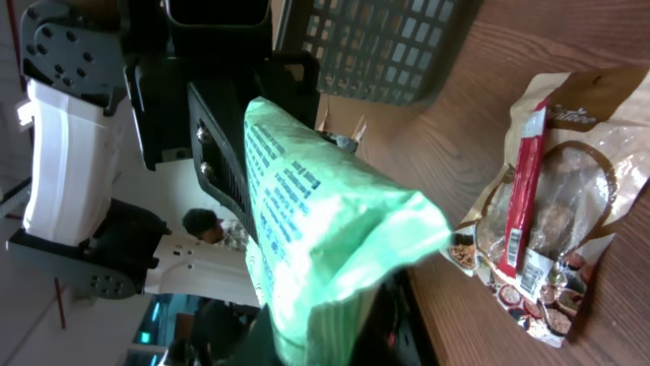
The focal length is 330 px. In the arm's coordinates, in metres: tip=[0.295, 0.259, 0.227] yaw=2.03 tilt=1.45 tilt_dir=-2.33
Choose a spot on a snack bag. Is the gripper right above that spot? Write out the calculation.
Snack bag: pixel (594, 173)
Going straight down, the gripper lands: right of the picture
Offset right in the picture ≈ -0.005 m
Offset up in the picture ≈ 0.140 m
Picture right, in the arm's axes = (cos(yaw), sin(yaw)) = (cos(2.03), sin(2.03)) = (-0.443, 0.896)
Picture up, in the arm's axes = (-sin(yaw), cos(yaw)) = (-0.896, -0.443)
Move = offset right · picture right + offset up · picture up = -0.005 · (-0.443, 0.896) + 0.140 · (-0.896, -0.443) = (-0.123, -0.067) m
Goal = tip + move = (0.295, 0.259) + (-0.123, -0.067) = (0.172, 0.192) m
Length of the move = √((-0.123)² + (-0.067)²) = 0.140 m
Lined up (within 0.02 m)? 0.140 ≥ 0.02, so no
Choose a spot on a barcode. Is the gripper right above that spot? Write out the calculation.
Barcode: pixel (533, 273)
Going straight down, the gripper lands: right of the picture
Offset right in the picture ≈ -0.083 m
Offset up in the picture ≈ 0.094 m
Picture right, in the arm's axes = (cos(yaw), sin(yaw)) = (cos(2.03), sin(2.03)) = (-0.443, 0.896)
Picture up, in the arm's axes = (-sin(yaw), cos(yaw)) = (-0.896, -0.443)
Move = offset right · picture right + offset up · picture up = -0.083 · (-0.443, 0.896) + 0.094 · (-0.896, -0.443) = (-0.047, -0.116) m
Goal = tip + move = (0.295, 0.259) + (-0.047, -0.116) = (0.248, 0.143) m
Length of the move = √((-0.047)² + (-0.116)²) = 0.125 m
Lined up (within 0.02 m)? 0.125 ≥ 0.02, so no
